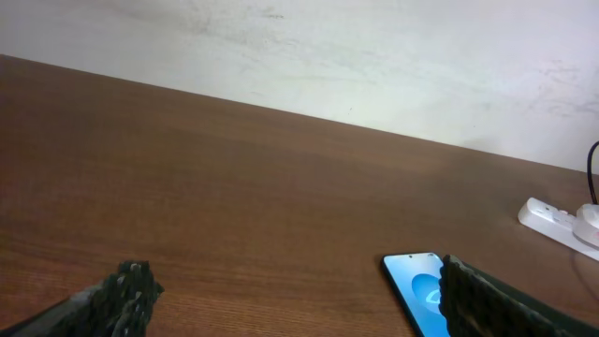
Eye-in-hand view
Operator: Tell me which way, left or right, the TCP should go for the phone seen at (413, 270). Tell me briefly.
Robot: Right, I think.
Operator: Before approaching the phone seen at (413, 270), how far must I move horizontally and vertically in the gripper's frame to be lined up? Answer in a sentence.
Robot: It's 0.121 metres to the right and 0.167 metres down in the gripper's frame.
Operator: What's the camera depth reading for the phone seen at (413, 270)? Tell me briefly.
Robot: That's 0.323 metres.
